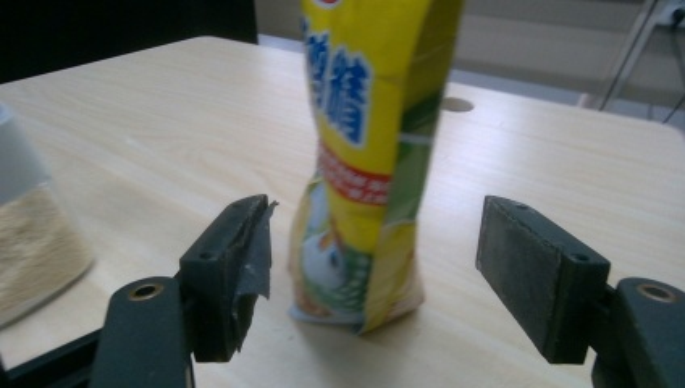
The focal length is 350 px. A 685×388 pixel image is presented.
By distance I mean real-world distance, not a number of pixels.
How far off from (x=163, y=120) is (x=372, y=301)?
1.195 ft

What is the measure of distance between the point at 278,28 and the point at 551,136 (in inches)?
55.22

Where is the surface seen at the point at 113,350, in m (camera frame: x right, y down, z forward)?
(-0.034, 0.024, 0.053)

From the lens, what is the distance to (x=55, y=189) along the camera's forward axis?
0.294 metres

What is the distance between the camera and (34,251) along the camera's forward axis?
189 mm

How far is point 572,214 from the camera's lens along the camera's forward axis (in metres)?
0.282

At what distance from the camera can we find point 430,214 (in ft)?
0.913

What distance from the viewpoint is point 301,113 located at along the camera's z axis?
421mm

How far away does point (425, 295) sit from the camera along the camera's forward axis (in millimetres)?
215

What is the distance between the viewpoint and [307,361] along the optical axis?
0.593ft

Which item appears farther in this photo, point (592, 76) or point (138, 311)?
point (592, 76)

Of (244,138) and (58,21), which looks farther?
(58,21)

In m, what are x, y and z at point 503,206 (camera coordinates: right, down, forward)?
(0.043, 0.003, 0.092)

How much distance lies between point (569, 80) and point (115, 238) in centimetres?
138.4

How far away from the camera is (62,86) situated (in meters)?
0.481

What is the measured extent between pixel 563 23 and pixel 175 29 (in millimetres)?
1252

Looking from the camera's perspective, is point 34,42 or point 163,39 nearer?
point 34,42
